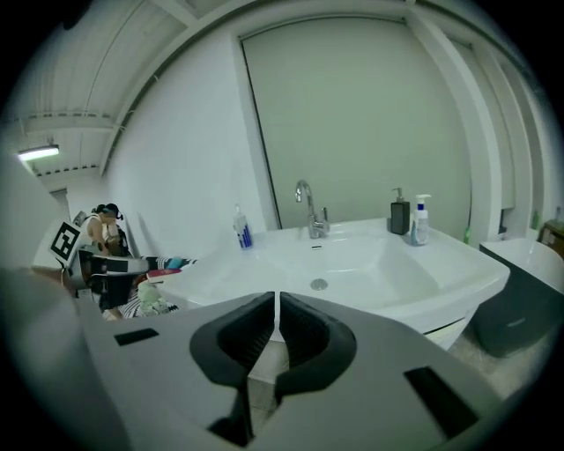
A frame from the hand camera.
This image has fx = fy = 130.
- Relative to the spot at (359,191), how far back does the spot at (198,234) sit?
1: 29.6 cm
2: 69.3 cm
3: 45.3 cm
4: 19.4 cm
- 4
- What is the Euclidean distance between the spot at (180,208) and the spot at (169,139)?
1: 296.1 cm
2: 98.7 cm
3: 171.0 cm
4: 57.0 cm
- 4
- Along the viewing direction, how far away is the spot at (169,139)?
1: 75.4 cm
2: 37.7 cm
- 1
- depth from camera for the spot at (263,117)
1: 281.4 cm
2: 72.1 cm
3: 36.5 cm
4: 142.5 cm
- 2
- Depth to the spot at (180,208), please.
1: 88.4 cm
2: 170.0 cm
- 1
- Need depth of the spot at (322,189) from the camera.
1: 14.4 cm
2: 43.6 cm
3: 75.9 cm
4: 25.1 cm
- 3
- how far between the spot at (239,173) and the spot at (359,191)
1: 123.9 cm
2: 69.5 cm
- 2
